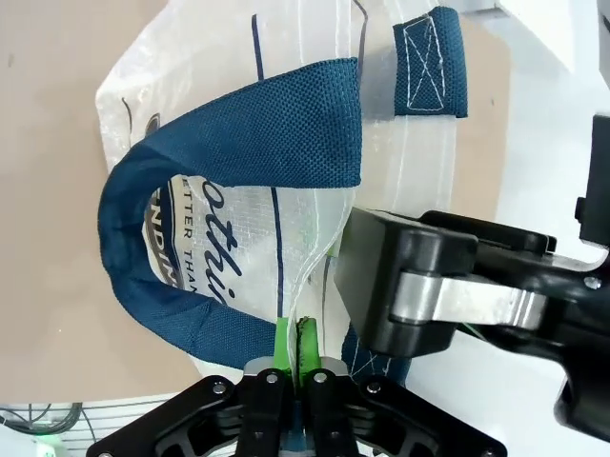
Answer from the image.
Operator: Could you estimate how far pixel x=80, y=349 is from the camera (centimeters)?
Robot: 32.5
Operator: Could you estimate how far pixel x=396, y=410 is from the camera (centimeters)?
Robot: 8.7
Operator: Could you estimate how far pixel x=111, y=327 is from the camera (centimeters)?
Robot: 34.2
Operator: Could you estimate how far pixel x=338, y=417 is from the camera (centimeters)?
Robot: 8.2
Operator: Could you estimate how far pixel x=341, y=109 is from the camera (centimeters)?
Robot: 8.8
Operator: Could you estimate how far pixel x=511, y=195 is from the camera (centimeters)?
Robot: 68.5
